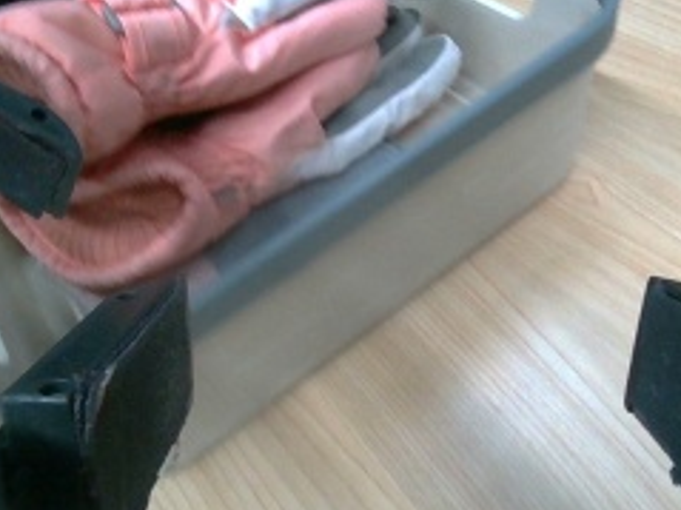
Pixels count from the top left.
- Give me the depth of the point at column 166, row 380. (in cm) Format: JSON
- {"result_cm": 8.5}
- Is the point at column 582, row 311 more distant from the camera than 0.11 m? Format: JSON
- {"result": true}
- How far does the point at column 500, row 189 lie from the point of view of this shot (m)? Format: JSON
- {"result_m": 0.249}
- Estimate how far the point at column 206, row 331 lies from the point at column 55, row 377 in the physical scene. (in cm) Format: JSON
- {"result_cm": 11.9}
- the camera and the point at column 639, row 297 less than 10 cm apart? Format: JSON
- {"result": false}
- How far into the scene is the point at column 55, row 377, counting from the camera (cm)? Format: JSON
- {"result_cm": 6.6}
